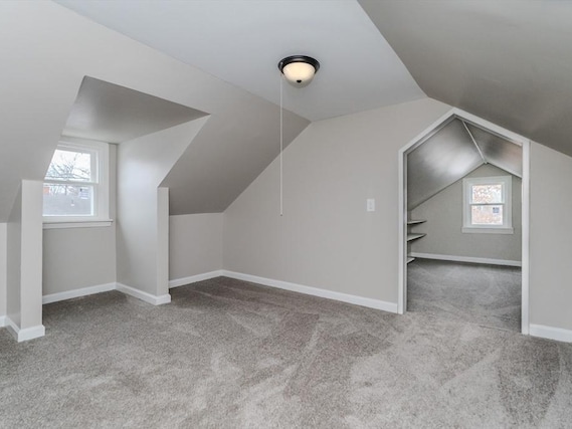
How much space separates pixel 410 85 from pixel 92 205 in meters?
3.72

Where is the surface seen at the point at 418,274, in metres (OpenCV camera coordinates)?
(2.03, 0.92, 4.76)

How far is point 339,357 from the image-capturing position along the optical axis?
2168 millimetres

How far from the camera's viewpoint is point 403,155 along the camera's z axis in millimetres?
2994

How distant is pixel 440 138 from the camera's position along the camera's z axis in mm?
3718

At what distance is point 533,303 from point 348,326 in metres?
1.49

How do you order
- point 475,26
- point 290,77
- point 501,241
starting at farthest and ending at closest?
point 501,241
point 290,77
point 475,26

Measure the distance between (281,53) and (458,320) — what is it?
2.66 metres

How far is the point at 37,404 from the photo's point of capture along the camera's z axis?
174cm

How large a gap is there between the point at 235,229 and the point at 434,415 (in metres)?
3.39

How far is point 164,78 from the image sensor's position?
2.33 m

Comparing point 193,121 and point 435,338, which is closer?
point 435,338

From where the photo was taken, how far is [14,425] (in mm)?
1585

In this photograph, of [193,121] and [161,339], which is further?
[193,121]

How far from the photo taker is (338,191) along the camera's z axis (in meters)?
3.44

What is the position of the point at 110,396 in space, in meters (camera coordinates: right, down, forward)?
(-0.97, 1.00, 1.79)

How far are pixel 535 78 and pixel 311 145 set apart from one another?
7.82 feet

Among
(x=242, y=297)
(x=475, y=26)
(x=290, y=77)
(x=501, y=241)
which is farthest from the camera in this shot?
(x=501, y=241)

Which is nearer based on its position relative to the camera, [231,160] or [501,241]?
[231,160]

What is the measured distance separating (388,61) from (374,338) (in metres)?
2.05

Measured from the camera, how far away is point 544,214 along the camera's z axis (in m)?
2.41

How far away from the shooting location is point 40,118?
7.20ft

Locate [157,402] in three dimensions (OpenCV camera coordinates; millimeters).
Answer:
(-684, 1004, 1724)
